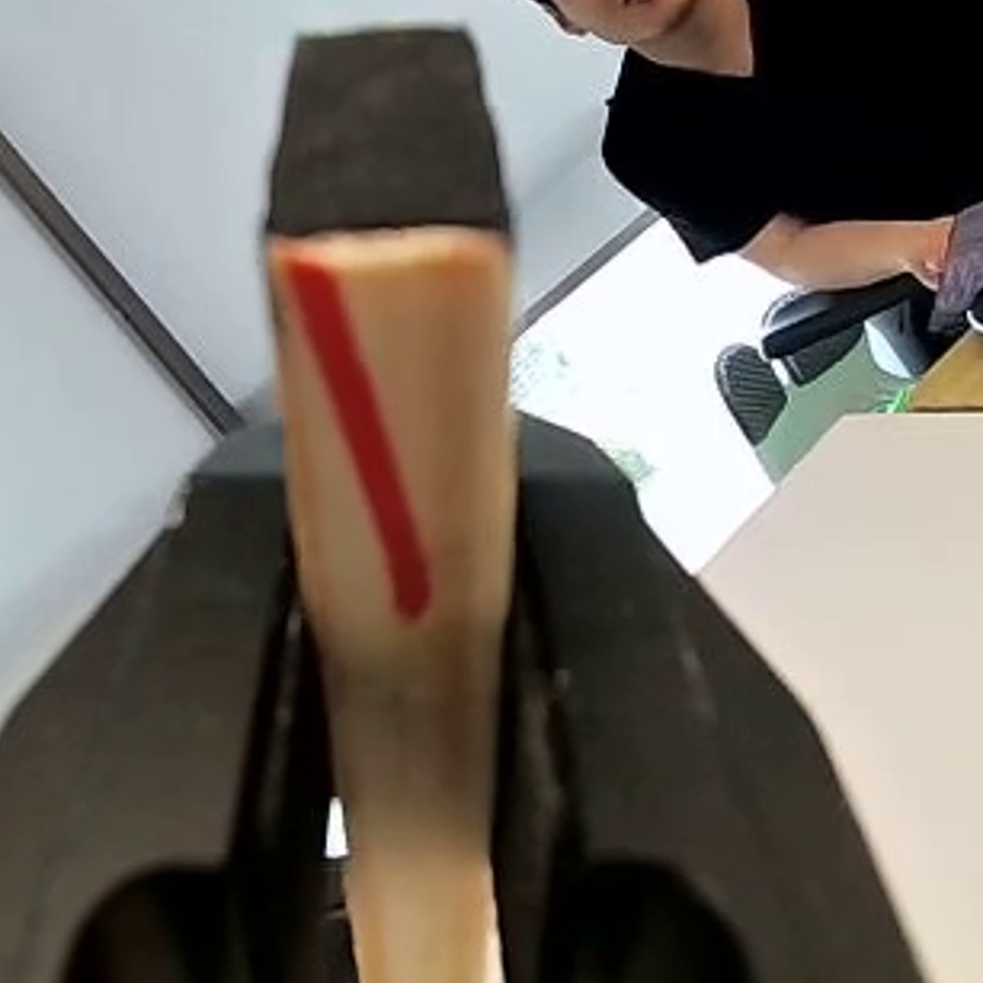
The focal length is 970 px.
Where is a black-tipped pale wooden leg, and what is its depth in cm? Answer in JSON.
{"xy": [382, 408], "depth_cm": 5.6}
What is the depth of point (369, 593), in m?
0.063
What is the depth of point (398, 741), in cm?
7.1
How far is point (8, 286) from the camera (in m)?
1.357
